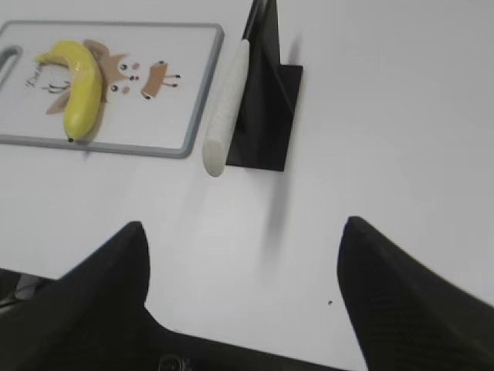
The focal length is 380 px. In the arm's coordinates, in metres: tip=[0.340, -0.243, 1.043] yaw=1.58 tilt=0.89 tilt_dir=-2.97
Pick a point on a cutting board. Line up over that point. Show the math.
Cutting board: pixel (157, 66)
Where the gripper would land: (295, 318)
Gap right in the image ≈ -0.163 m
Gap up in the image ≈ 0.323 m
Image right, in the arm's axes = (cos(yaw), sin(yaw)) = (cos(1.58), sin(1.58)) = (-0.009, 1.000)
Image up, in the arm's axes = (-sin(yaw), cos(yaw)) = (-1.000, -0.009)
Move = gap right × image right + gap up × image up = -0.163 × (-0.009, 1.000) + 0.323 × (-1.000, -0.009) = (-0.322, -0.166) m
New position = tip + move = (0.340, -0.243) + (-0.322, -0.166) = (0.018, -0.409) m
Length of the move = √((-0.322)² + (-0.166)²) = 0.362 m
Already lined up (within 0.02 m)? 0.362 ≥ 0.02, so no
